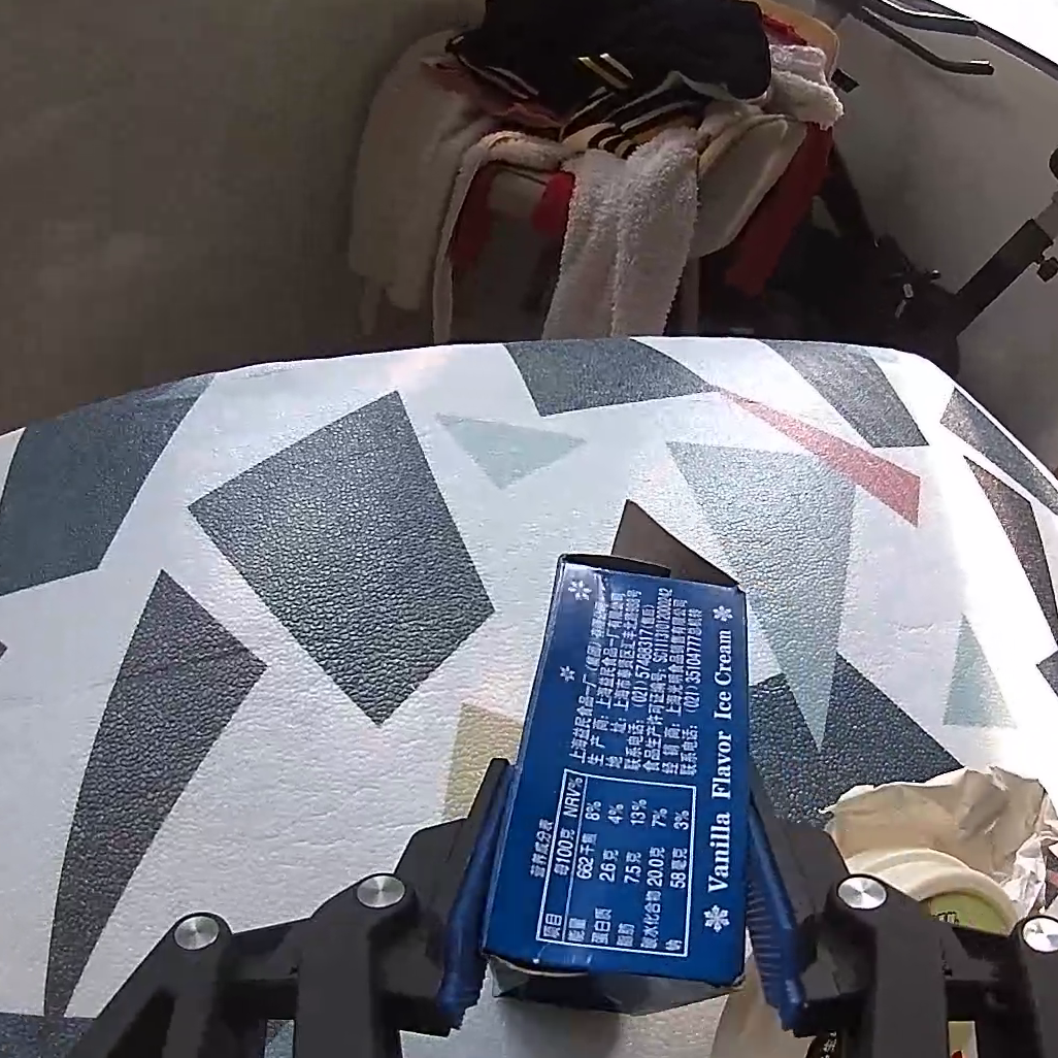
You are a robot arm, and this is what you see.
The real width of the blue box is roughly 0.039 m.
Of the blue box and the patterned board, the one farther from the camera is the patterned board.
